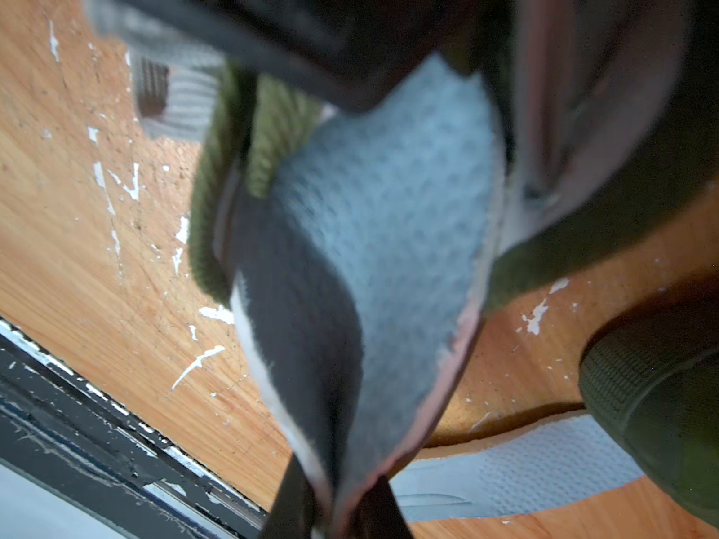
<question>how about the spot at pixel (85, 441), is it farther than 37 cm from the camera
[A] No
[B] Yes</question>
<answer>A</answer>
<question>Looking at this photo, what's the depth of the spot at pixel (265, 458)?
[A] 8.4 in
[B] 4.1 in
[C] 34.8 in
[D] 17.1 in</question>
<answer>A</answer>
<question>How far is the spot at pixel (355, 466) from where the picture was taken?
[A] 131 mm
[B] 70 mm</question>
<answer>B</answer>
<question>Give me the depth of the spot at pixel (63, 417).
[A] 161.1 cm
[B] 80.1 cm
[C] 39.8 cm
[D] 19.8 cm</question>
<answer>D</answer>
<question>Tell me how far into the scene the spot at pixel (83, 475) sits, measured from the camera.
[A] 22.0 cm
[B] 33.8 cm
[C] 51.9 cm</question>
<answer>A</answer>
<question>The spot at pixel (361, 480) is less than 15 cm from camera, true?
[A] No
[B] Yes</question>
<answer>B</answer>
